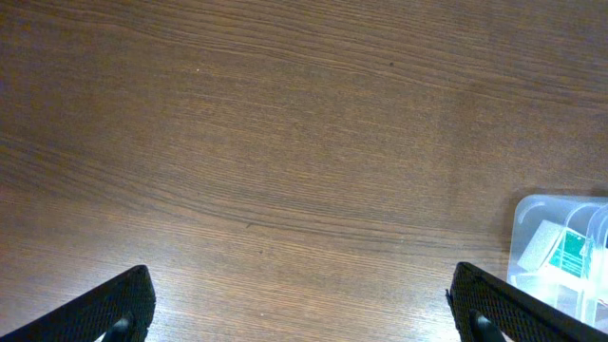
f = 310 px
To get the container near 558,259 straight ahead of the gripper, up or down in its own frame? down
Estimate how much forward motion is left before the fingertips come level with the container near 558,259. about 147 mm
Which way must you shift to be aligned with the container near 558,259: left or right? right
